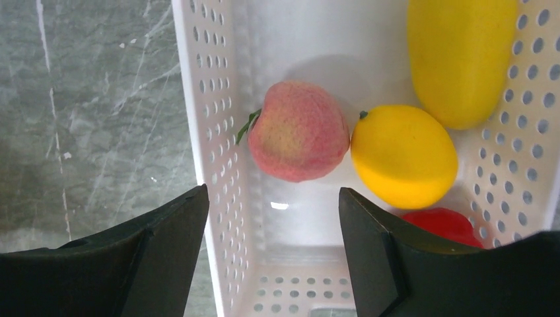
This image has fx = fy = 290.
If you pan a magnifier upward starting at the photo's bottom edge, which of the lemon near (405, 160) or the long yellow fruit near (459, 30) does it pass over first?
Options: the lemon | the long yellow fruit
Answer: the lemon
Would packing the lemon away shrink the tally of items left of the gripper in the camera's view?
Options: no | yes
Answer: no
